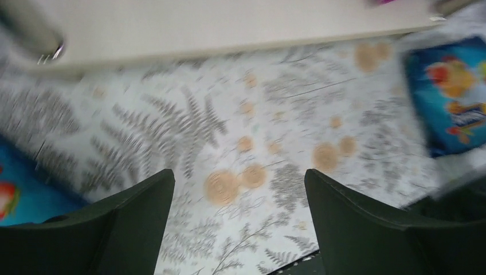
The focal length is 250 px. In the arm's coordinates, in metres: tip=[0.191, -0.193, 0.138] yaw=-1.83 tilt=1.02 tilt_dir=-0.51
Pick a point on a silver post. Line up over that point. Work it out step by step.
Silver post: at (34, 34)
Going straight down, the gripper lands at: (198, 168)
Error right in the image ≈ -0.121 m
Error up in the image ≈ 0.084 m
Image right, in the arm's axes = (cos(yaw), sin(yaw)) = (cos(-1.83), sin(-1.83)) = (-0.256, -0.967)
Image up, in the arm's axes = (-sin(yaw), cos(yaw)) = (0.967, -0.256)
Move = error right * image right + error up * image up = -0.121 * (-0.256, -0.967) + 0.084 * (0.967, -0.256) = (0.112, 0.096) m
Goal = tip + move = (0.191, -0.193) + (0.112, 0.096) = (0.303, -0.097) m
Length of the move = sqrt(0.112^2 + 0.096^2) = 0.148 m
Lined up before moving (within 0.02 m)? 0.148 >= 0.02, so no
